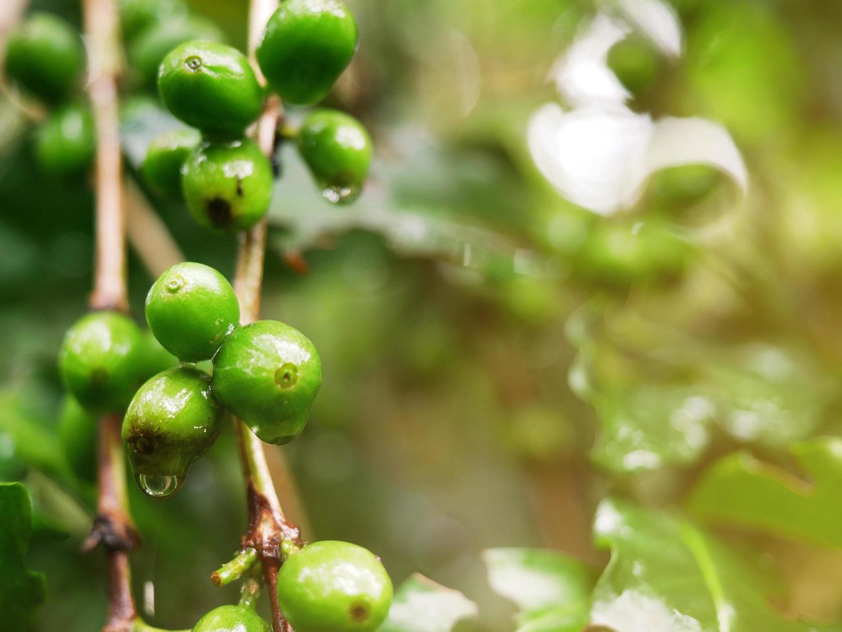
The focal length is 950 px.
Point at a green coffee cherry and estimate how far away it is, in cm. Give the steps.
Location: (170, 427)
Endpoints: (146, 493), (192, 367)
Size in the image = sqrt((192 - 146)^2 + (493 - 367)^2) = 134 px
Actual size ≈ 1.6 cm
Depth = focal length * actual size / size in the image = 950 * 1.6 / 134 = 11.3 cm
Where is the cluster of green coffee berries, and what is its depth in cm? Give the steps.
Location: (188, 391)
Endpoints: (62, 376), (320, 374)
Size in the image = sqrt((320 - 62)^2 + (376 - 374)^2) = 258 px
Actual size ≈ 3.1 cm
Depth = focal length * actual size / size in the image = 950 * 3.1 / 258 = 11.4 cm
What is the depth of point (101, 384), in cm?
13.3
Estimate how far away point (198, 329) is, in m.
0.115
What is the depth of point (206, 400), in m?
0.116
